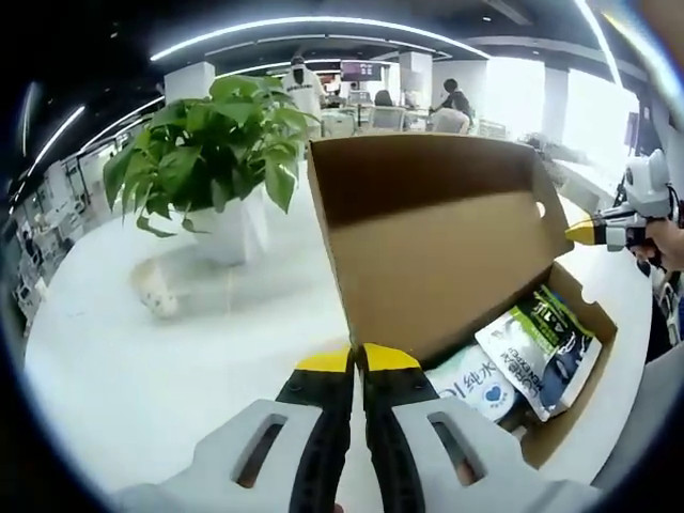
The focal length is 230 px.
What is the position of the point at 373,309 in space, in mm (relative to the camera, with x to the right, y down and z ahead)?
(17, 46, 162)

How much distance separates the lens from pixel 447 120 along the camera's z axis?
244.3cm

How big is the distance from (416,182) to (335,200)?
7.3 cm

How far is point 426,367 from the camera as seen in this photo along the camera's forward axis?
0.564ft

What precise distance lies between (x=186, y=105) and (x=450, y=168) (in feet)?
1.146

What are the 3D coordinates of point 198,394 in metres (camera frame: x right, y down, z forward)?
(-0.185, 0.179, 0.182)

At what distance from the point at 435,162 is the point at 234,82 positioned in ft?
0.762

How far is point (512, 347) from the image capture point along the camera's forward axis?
16.0cm

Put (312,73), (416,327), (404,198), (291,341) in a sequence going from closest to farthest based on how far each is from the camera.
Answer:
(416,327), (404,198), (291,341), (312,73)

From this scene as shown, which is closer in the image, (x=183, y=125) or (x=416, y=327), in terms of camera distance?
(x=416, y=327)

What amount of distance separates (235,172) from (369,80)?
3.385 metres

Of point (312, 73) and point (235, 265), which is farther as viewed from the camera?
point (312, 73)

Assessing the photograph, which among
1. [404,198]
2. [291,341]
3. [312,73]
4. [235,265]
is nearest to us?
[404,198]

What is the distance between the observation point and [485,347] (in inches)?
6.54

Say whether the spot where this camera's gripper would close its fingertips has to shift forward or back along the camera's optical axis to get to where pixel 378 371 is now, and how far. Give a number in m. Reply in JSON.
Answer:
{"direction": "back", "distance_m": 0.042}

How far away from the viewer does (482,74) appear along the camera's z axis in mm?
3633

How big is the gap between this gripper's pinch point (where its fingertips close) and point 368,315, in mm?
38

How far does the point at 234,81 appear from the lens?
0.178 metres

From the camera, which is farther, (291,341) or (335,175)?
(291,341)

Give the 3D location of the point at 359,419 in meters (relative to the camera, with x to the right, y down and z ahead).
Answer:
(0.009, 0.173, 0.180)

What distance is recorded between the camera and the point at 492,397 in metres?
0.131

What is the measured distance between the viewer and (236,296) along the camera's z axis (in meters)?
0.312

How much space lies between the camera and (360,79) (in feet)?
8.640

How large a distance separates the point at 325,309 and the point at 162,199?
0.287m

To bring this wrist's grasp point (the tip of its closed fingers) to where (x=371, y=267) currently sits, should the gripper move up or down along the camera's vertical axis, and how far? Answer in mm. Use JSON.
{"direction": "up", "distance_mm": 35}

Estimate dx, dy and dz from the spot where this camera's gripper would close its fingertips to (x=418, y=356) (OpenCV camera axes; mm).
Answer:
(54, 32, 28)

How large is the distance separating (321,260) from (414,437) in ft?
1.117
